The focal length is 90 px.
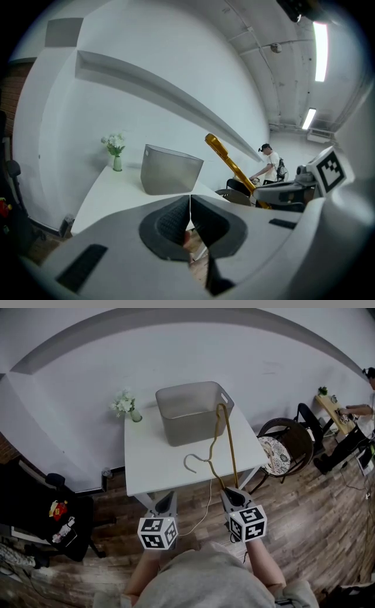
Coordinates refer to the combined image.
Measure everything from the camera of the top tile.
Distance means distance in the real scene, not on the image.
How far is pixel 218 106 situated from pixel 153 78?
29.09 inches

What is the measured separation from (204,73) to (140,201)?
1171mm

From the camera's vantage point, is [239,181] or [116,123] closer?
[116,123]

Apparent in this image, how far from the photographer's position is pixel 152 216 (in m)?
0.06

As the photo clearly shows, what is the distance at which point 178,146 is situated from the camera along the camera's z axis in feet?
2.94

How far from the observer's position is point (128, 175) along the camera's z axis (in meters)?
0.53

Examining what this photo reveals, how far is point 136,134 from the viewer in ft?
2.13

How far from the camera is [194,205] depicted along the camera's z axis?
0.320ft

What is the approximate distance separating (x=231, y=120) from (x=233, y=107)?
0.20 m

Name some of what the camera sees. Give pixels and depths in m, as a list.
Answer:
- container (170, 169): 0.443 m

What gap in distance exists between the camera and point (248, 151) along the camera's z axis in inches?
83.20

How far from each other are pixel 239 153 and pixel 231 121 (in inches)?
38.02

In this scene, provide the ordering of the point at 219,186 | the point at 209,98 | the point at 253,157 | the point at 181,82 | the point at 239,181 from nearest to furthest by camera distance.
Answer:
1. the point at 181,82
2. the point at 209,98
3. the point at 239,181
4. the point at 219,186
5. the point at 253,157

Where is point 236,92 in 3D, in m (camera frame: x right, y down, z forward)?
(0.765, -0.916, 1.150)

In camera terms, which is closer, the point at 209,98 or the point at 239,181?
the point at 209,98

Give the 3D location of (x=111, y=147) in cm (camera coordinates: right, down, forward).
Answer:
(-46.8, -1.7, 44.3)

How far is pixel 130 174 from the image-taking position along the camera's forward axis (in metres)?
0.54

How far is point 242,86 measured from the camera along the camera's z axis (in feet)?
4.12
